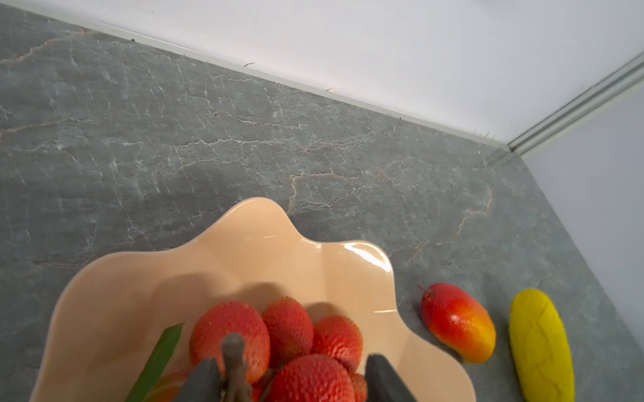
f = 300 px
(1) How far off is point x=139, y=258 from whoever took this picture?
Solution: Around 140 millimeters.
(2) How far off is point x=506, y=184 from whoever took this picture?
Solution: Around 606 millimeters.
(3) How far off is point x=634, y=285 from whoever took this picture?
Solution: Around 597 millimeters.
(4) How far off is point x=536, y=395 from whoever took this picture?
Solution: Around 331 millimeters.
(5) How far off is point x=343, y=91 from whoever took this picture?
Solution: Around 477 millimeters.
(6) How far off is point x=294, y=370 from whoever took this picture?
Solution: Around 140 millimeters.
